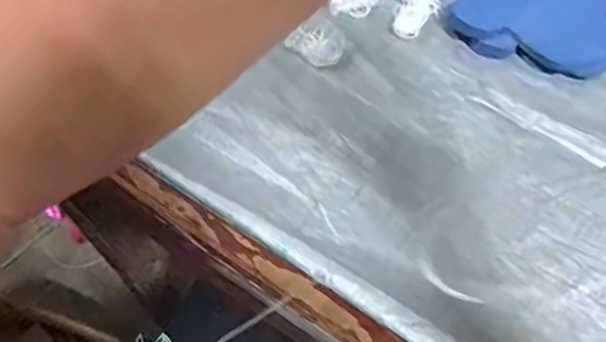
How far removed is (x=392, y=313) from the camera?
14.17 inches

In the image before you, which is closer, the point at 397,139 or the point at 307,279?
the point at 307,279

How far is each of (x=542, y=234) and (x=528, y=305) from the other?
0.185ft

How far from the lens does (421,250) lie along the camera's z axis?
0.39 m

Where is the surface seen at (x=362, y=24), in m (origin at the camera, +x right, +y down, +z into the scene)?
(0.050, -0.123, 0.486)

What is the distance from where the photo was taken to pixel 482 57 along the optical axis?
1.582 feet

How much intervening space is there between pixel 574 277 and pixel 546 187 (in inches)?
2.74

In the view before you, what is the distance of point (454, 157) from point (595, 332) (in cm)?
14.8

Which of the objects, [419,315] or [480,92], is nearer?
[419,315]

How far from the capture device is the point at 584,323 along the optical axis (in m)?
0.38

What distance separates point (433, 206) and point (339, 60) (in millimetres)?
141

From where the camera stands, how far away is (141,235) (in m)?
0.78

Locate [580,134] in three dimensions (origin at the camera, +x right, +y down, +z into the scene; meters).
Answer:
(0.213, -0.028, 0.445)

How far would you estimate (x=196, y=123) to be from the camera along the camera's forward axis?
1.398 ft

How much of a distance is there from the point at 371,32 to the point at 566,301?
0.25m

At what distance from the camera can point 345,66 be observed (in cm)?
46.5

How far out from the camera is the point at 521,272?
0.39 m

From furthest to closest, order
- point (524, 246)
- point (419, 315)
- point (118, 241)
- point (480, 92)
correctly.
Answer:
point (118, 241), point (480, 92), point (524, 246), point (419, 315)

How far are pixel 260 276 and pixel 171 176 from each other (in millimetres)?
98

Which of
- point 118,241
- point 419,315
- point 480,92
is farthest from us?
point 118,241

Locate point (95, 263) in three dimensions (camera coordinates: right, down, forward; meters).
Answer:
(-0.411, 0.185, 1.152)

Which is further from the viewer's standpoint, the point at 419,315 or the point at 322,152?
the point at 322,152

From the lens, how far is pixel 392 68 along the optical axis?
0.47 meters
